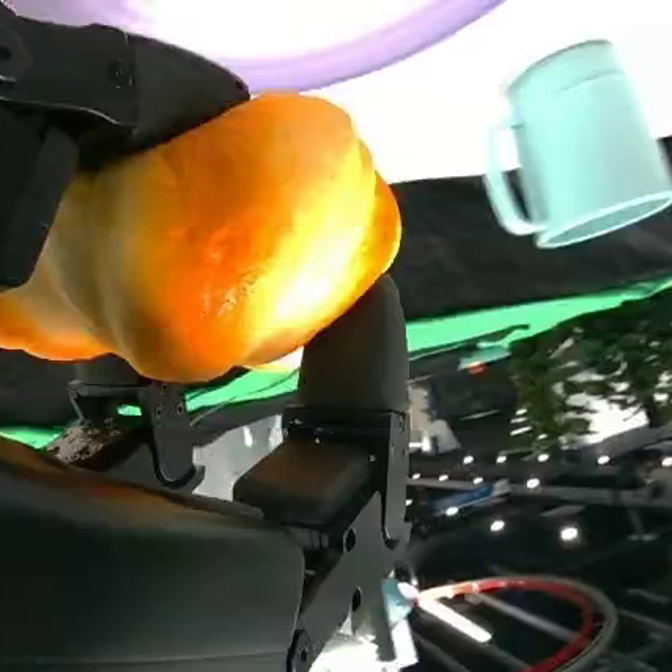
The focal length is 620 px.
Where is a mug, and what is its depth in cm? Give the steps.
Pixel: (581, 142)
Endpoints: (485, 189), (645, 115)
Size in the image = √((645 − 485)² + (189 − 115)²) = 176 px
True size ≈ 9.5 cm
Depth = focal length × true size ÷ size in the image = 620 × 9.5 ÷ 176 = 33.5 cm
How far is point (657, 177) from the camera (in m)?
0.337
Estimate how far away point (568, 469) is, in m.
4.988
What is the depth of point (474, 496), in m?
5.359
